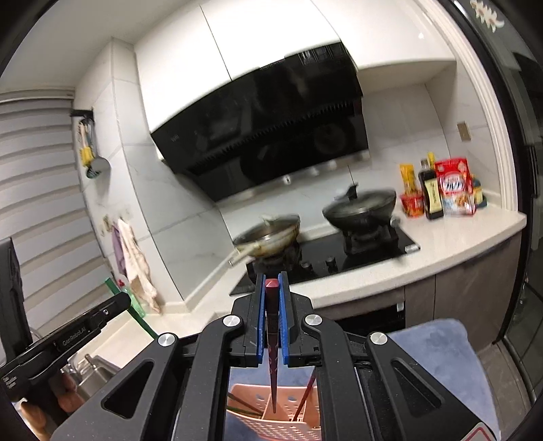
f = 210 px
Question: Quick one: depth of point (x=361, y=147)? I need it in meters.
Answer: 0.900 meters

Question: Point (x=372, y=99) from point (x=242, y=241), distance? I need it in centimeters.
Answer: 98.9 centimeters

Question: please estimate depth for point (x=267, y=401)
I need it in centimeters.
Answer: 26.5 centimeters

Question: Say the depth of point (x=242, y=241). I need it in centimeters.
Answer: 88.5 centimeters

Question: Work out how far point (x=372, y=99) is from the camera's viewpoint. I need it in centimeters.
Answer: 87.7 centimeters

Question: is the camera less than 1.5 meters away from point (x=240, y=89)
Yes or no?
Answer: Yes

